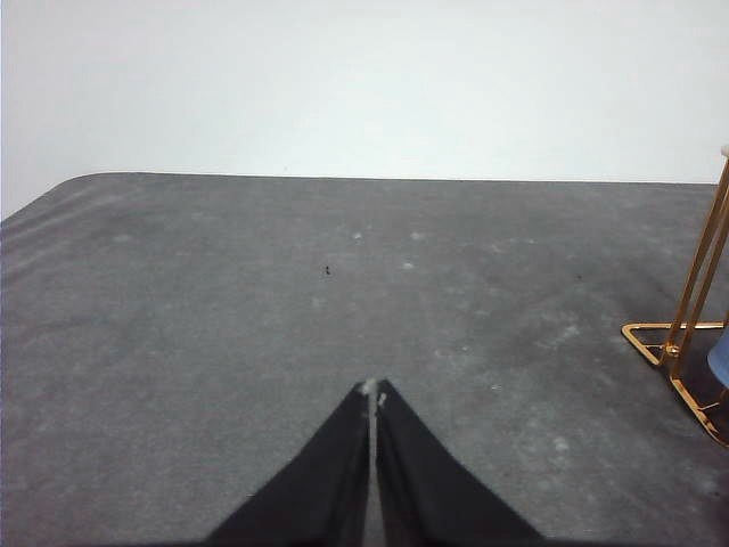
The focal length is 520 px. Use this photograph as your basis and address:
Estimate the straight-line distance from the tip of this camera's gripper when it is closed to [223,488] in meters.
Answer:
0.186

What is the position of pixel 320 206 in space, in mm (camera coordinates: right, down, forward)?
(-65, -83, 639)

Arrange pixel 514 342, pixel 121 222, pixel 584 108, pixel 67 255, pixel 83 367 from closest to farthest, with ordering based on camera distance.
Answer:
1. pixel 83 367
2. pixel 514 342
3. pixel 67 255
4. pixel 121 222
5. pixel 584 108

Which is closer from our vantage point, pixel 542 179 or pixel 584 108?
pixel 584 108

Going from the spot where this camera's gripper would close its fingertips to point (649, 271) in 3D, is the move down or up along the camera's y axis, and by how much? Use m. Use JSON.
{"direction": "up", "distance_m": 0.032}

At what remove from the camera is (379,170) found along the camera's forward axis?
0.734 m

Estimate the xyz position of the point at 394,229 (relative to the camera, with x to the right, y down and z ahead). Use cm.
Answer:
(2.4, -5.0, 58.2)

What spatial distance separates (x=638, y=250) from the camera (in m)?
0.553

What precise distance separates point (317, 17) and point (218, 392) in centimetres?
50.0

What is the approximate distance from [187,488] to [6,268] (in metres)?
0.338

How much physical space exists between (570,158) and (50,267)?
0.645m

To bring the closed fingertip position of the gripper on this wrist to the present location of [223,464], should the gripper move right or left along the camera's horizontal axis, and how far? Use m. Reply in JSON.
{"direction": "left", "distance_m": 0.083}

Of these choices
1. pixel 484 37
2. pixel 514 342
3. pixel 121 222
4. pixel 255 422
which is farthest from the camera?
pixel 484 37

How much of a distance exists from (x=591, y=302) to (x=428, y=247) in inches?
6.60

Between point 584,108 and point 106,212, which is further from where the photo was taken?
point 584,108

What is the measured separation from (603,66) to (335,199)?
38.6 centimetres

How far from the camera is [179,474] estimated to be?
27.8cm

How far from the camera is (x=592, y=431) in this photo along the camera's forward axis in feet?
1.034

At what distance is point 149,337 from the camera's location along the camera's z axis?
1.272 ft

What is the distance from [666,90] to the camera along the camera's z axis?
27.00 inches

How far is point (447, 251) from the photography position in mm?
536

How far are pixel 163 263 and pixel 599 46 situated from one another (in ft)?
1.920

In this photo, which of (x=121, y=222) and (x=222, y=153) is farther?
(x=222, y=153)

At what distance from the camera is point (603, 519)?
0.261 m

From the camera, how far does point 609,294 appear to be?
46.5 centimetres

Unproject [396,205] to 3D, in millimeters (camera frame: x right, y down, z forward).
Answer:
(30, -86, 650)

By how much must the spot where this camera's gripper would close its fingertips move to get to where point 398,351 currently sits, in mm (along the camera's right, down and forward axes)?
(17, 27, 257)
